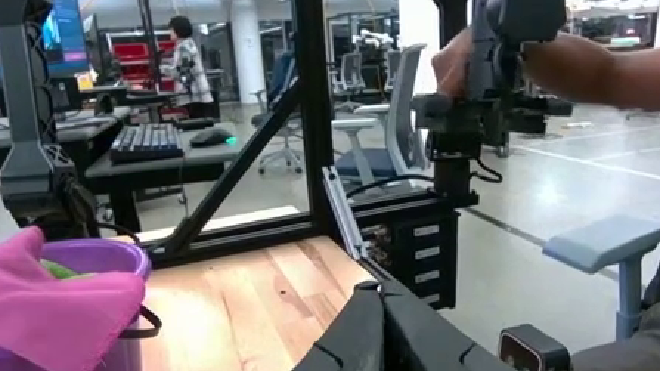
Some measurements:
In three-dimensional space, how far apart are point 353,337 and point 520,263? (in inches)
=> 84.2 in
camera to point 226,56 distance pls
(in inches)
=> 154.4 in
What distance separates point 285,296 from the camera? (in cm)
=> 46.5 cm
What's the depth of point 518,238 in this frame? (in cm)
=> 224.3 cm
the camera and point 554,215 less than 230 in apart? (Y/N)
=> Y
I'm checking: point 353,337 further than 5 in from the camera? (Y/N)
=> N
